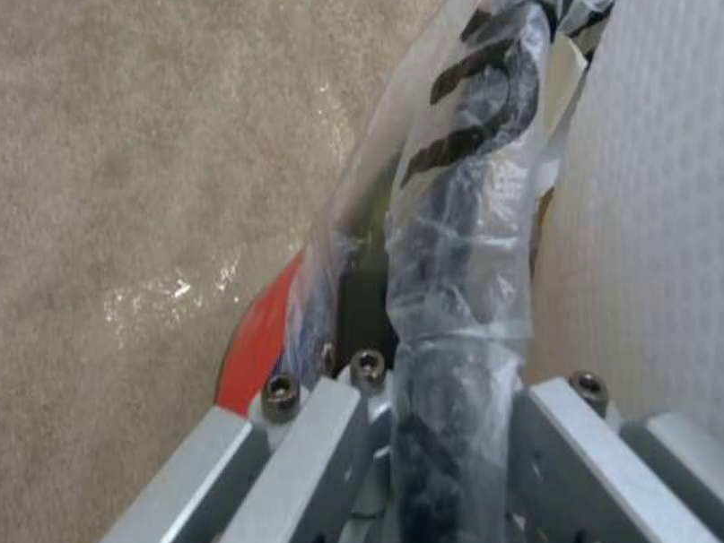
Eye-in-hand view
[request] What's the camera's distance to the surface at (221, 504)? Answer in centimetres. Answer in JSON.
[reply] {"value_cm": 7.4}
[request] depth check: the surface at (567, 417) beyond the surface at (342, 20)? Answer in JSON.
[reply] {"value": false}
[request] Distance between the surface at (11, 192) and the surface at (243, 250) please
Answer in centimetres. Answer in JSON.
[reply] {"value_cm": 19.8}
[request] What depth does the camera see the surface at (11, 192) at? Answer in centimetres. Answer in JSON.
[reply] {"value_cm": 37.1}
